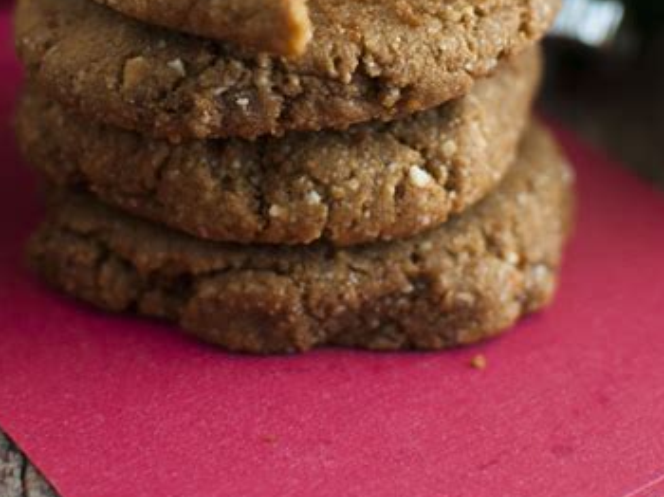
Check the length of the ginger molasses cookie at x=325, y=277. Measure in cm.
It comes to about 6.6 cm.
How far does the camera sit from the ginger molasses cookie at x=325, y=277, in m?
Maybe 0.327 m.
